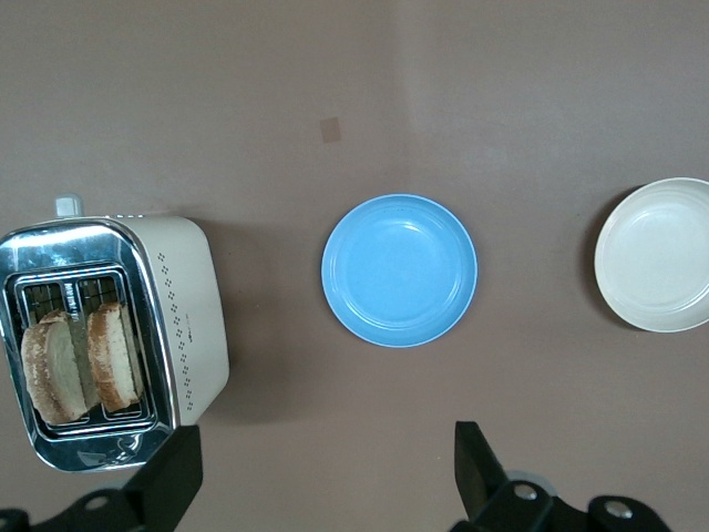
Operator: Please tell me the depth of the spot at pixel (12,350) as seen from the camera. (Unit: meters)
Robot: 0.406 meters
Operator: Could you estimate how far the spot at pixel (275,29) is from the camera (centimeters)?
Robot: 53.6 centimeters
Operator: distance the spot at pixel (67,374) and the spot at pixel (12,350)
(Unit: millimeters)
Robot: 69 millimeters
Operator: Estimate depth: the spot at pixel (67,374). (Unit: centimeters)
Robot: 38.7 centimeters
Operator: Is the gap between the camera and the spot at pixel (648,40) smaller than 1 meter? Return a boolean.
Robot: true
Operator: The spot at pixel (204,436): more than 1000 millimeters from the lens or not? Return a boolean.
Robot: false
